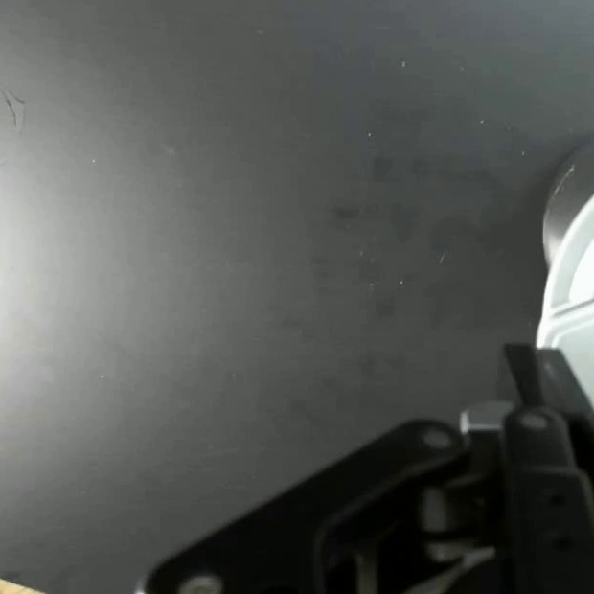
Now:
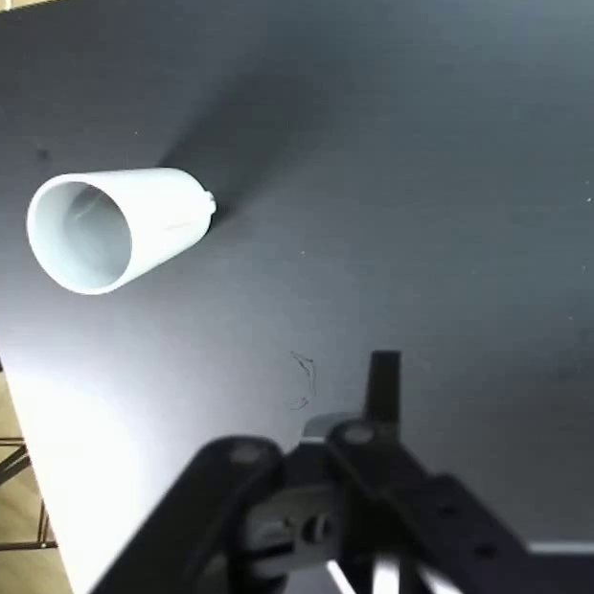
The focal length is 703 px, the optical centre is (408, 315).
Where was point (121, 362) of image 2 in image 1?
out of view
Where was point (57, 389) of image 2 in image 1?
out of view
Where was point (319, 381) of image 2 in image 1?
[26, 136]
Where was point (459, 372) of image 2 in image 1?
[209, 173]
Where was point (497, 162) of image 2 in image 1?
out of view
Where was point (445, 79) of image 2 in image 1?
out of view
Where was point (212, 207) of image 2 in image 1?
out of view
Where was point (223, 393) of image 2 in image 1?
out of view
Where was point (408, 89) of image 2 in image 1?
out of view
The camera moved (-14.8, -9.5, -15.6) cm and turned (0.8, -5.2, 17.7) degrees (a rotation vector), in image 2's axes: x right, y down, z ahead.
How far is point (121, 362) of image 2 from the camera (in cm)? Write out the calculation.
Same point in image 1: out of view, so can't triangulate
Depth ≈ 67.0 cm
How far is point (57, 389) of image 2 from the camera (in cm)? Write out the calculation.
Same point in image 1: out of view, so can't triangulate
Depth ≈ 69.4 cm
